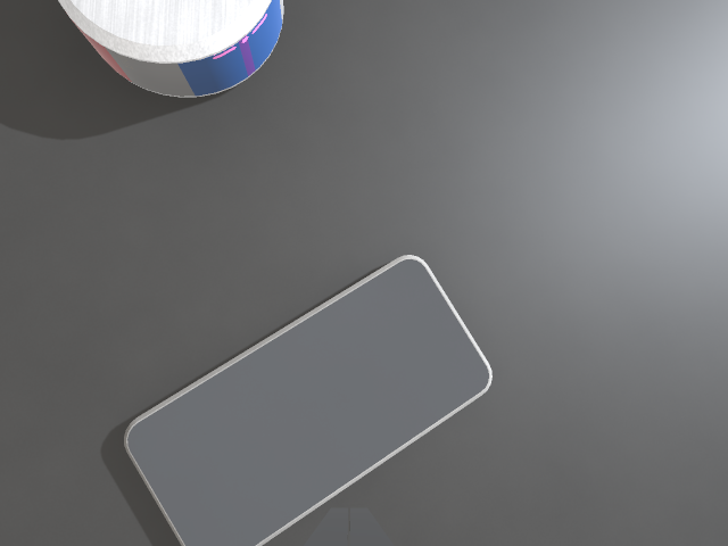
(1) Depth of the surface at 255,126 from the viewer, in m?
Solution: 0.201 metres
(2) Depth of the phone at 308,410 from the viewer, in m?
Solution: 0.183 metres
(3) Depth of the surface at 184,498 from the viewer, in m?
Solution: 0.175 metres
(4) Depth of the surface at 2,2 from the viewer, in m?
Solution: 0.196 metres
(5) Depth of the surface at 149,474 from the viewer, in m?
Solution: 0.175 metres
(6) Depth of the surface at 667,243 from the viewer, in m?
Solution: 0.215 metres
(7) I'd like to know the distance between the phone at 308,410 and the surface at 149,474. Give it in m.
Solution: 0.065 metres
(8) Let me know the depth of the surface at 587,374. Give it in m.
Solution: 0.205 metres
